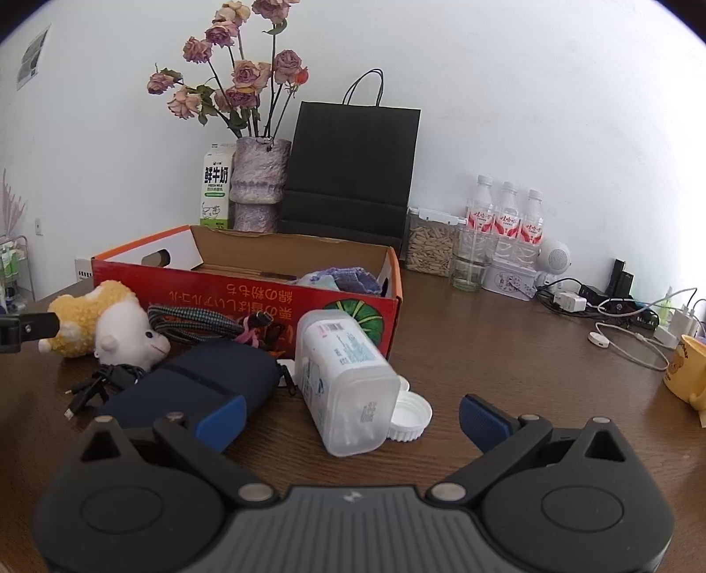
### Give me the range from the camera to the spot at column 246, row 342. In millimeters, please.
Looks like 252 millimeters.

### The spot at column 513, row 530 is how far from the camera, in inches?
It's 1.7 inches away.

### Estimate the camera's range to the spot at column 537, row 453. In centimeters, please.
Estimated at 7.3 centimeters.

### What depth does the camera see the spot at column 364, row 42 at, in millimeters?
576 millimeters from the camera.

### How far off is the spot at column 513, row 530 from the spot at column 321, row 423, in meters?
About 0.162 meters.

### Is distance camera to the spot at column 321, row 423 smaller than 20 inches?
yes

